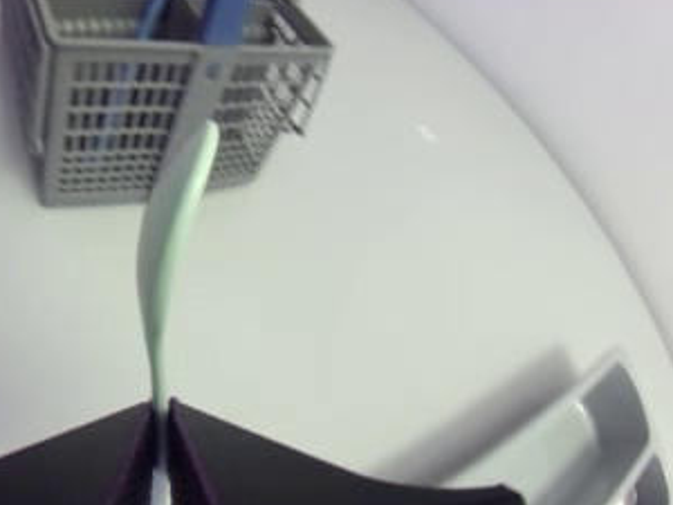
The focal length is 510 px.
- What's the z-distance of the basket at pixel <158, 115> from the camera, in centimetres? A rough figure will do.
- Close to 23 centimetres.
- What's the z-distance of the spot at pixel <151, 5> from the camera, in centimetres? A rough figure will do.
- Close to 23 centimetres.
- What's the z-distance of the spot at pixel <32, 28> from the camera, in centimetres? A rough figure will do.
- Close to 18 centimetres.
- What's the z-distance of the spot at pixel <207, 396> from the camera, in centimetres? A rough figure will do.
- Close to 24 centimetres.
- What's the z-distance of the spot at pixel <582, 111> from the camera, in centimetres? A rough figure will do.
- Close to 64 centimetres.
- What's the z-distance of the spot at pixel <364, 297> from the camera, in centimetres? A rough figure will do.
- Close to 34 centimetres.
